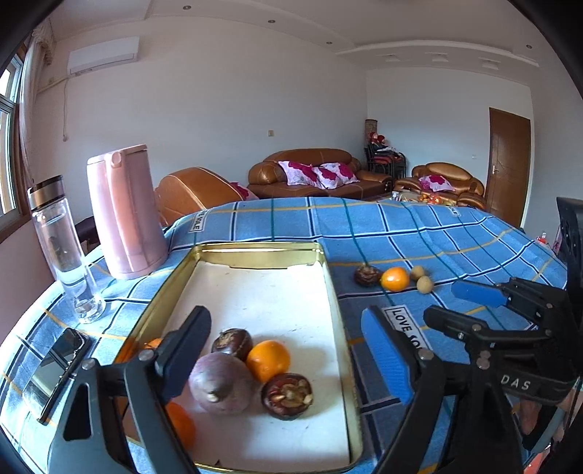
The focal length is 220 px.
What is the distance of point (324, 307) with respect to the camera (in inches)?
10.40

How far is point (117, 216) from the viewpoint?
24.9cm

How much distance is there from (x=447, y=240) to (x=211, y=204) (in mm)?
1121

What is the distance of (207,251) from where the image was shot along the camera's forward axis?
0.335m

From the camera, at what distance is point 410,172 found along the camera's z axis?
3614mm

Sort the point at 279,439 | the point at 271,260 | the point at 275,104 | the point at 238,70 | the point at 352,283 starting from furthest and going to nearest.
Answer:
the point at 275,104, the point at 238,70, the point at 271,260, the point at 352,283, the point at 279,439

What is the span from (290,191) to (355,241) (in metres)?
1.905

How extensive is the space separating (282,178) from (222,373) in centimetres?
252.5

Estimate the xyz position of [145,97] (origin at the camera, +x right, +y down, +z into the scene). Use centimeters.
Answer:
(-145.5, -158.4, 156.3)

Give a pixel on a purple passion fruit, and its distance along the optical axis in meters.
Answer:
[220, 383], 0.130 meters

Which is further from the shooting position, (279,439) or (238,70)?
(238,70)

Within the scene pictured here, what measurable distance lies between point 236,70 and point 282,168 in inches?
57.39

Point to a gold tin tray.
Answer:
(331, 294)

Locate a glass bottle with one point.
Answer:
[66, 248]

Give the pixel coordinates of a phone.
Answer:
[58, 368]

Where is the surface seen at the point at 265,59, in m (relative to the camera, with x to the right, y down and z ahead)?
(-0.266, -2.566, 2.189)

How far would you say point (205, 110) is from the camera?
206.0 centimetres

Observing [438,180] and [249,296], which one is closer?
[249,296]

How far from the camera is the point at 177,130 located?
195.8 cm

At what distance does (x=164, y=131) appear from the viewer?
73.57 inches

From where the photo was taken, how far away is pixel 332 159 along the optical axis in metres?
3.125

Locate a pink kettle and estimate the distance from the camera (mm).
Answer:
(124,215), 255 mm
